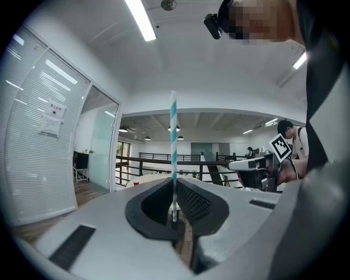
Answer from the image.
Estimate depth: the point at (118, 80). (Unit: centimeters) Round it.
Estimated at 164 centimeters.
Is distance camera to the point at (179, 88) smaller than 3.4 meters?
Yep.
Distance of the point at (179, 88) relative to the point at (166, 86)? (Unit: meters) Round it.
Approximately 0.39 meters.
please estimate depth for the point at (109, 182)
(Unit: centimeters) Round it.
157 centimeters, roughly.
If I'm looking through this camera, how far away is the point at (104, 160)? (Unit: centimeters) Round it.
Close to 166 centimeters.
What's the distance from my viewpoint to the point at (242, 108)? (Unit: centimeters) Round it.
The camera is 160 centimeters from the point at (242, 108).
